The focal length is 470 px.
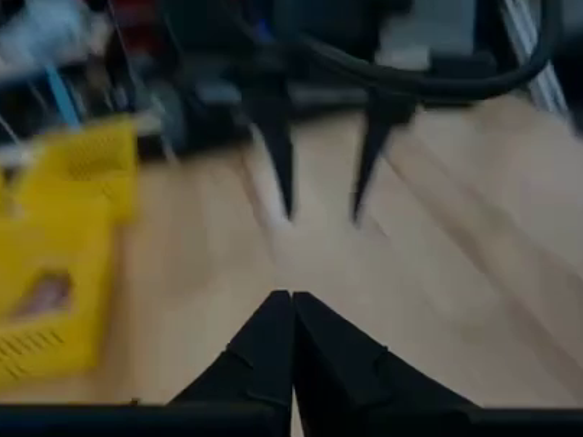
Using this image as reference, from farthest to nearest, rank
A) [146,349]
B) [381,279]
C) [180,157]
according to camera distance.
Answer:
1. [180,157]
2. [381,279]
3. [146,349]

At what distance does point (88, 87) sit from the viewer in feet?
10.035

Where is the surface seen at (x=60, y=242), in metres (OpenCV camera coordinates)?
(-0.200, 0.021, 0.390)

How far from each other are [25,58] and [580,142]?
6.201ft

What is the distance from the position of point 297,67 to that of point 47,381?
256 millimetres

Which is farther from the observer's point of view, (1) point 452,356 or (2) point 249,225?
(2) point 249,225

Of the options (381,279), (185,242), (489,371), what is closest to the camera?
(489,371)

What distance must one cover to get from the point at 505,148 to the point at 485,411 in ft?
1.597

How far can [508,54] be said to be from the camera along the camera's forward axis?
0.590 metres

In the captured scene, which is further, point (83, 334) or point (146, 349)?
point (146, 349)

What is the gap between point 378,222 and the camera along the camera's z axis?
40.1cm

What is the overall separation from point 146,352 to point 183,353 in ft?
0.088

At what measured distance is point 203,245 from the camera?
1.339 feet

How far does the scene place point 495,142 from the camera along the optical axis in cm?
48.9

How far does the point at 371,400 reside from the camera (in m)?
0.060

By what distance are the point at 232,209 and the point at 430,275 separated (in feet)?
0.656

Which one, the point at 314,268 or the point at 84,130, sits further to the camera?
the point at 84,130

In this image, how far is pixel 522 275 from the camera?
1.068 ft

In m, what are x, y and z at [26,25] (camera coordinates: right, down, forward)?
(-1.037, -0.756, 1.776)

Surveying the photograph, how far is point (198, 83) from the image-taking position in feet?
0.932

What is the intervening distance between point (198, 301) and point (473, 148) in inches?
12.51

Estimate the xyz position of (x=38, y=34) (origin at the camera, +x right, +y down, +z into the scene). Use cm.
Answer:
(-97.0, -70.7, 174.2)

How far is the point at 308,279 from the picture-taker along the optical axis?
349 millimetres
